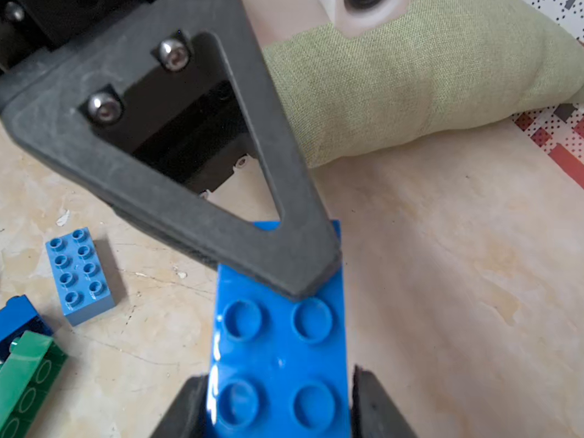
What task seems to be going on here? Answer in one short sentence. The gripper seems to be picking up or moving a toy brick.
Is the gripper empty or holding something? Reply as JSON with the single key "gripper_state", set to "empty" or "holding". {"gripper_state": "holding"}
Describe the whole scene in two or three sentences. A dark gripper holds a blue studded toy brick above a pale, marbled surface. More toy bricks, in blue and green, lie on the left. A light green fabric-covered bundle lies at the top, with a red and white pattern at the right edge.
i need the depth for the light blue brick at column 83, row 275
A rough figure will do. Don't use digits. two hundred seventy-nine millimetres
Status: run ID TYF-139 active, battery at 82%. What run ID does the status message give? TYF-139
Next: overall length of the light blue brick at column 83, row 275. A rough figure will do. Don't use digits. sixty-eight millimetres
